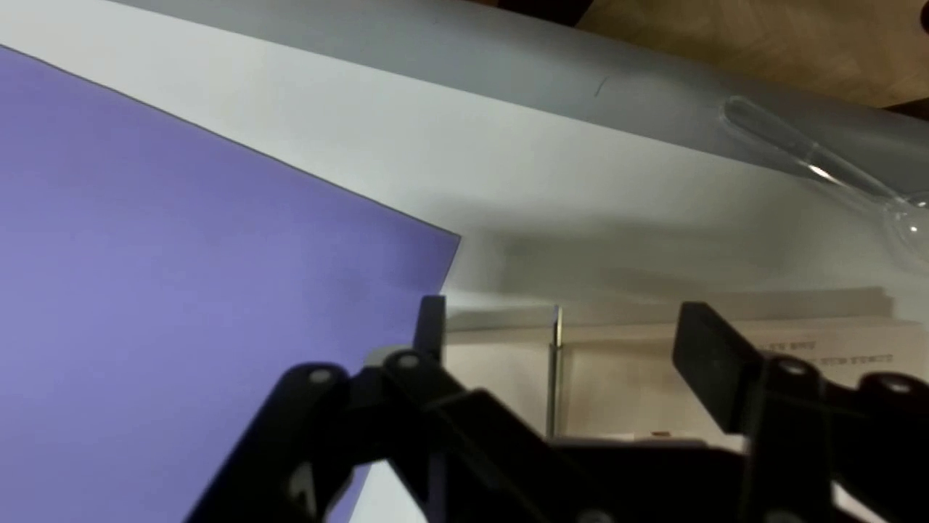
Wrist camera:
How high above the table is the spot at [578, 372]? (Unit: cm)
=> ~3.1 centimeters
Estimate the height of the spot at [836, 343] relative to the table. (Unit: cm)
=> ~3.0 centimeters
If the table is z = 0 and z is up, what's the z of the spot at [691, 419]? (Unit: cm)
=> ~3.2 centimeters
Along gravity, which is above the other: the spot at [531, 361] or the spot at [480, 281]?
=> the spot at [531, 361]
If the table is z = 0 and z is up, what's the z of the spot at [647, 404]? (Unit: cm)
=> ~3.1 centimeters
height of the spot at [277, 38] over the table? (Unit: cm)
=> ~0.0 centimeters
